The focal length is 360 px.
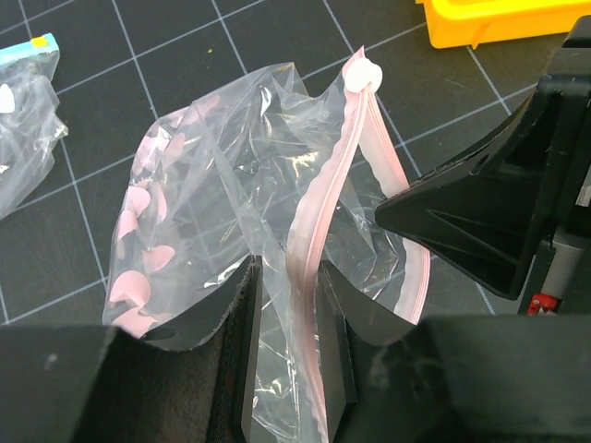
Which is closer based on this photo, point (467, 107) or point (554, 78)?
point (554, 78)

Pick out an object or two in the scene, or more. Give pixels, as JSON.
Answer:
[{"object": "zip-top bag", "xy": [204, 176]}]

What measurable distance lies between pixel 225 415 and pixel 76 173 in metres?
0.381

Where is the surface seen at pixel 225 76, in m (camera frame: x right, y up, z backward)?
(-0.074, 0.154, -0.377)

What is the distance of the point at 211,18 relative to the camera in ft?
1.286

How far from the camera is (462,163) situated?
15.1cm

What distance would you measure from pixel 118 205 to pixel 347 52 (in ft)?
0.913

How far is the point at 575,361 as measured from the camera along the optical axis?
0.032m

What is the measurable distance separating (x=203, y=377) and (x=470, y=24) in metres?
0.358

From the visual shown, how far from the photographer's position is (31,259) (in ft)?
1.174

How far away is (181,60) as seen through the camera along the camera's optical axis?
38.5 cm

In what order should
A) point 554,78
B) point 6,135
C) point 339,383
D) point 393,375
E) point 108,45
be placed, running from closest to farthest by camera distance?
point 393,375
point 339,383
point 554,78
point 6,135
point 108,45

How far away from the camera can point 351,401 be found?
0.064 meters

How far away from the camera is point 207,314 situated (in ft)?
0.297

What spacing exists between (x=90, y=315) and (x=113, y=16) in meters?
0.328

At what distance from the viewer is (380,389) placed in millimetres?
53

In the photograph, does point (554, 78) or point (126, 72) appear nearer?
point (554, 78)

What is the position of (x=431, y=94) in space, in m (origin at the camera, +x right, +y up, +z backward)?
(0.132, 0.126, -0.351)
